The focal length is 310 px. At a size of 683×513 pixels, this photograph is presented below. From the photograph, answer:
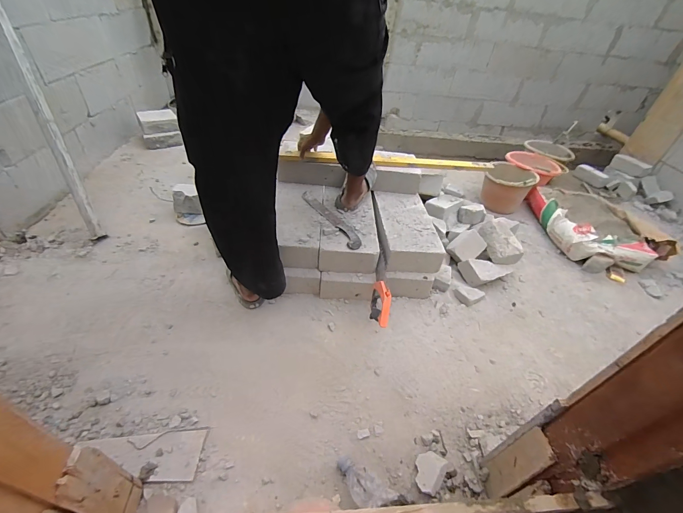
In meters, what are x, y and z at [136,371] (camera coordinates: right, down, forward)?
(-0.579, 0.325, 0.878)

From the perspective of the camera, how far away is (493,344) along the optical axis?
107.4 cm

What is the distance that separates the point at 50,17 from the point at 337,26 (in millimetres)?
1823

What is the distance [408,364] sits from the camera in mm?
980

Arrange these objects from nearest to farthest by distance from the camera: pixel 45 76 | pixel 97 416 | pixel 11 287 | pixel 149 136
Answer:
pixel 97 416
pixel 11 287
pixel 45 76
pixel 149 136

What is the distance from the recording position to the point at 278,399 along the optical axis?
0.846 m

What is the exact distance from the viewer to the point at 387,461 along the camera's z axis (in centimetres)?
77.1

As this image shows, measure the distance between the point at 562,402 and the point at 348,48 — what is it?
2.352 feet

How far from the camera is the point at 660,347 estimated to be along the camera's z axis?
0.384 m

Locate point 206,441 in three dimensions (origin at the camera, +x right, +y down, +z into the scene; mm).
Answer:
(-334, 457, 768)

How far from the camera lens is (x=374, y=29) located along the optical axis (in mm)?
568

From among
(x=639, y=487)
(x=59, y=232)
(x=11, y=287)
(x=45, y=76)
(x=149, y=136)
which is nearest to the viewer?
(x=639, y=487)

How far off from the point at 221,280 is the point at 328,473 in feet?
2.448

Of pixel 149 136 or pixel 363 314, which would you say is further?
pixel 149 136

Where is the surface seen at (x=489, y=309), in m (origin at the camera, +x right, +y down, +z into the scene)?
(0.572, 0.205, 1.199)

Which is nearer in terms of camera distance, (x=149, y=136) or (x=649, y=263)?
(x=649, y=263)

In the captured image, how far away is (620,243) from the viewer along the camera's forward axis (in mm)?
1453

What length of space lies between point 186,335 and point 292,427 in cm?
44.7

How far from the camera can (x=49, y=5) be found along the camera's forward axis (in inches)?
57.19

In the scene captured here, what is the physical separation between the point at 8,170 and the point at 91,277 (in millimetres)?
603

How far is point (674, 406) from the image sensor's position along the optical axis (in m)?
0.369

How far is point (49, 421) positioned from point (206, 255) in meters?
0.677

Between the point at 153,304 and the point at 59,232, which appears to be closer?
the point at 153,304
